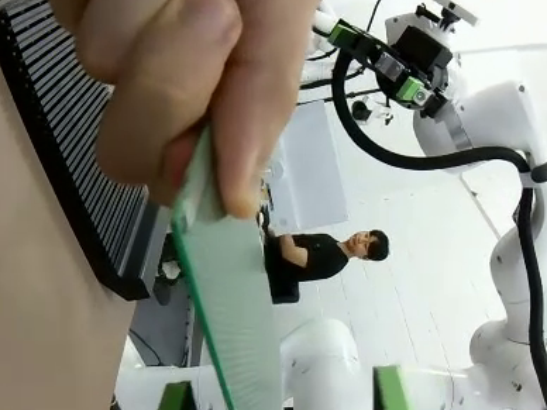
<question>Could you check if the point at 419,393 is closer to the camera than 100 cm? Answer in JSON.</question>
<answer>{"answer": true}</answer>
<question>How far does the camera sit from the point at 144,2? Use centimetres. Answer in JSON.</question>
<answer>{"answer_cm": 12.1}</answer>
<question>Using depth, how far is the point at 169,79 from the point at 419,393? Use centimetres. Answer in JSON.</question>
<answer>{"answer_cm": 71.7}</answer>
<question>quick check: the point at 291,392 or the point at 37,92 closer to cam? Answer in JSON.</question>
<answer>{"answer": "point at 37,92"}</answer>
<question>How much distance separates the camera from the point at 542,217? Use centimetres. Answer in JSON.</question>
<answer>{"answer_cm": 67.4}</answer>
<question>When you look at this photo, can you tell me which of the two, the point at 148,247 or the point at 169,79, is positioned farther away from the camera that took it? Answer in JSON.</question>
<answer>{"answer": "point at 148,247"}</answer>
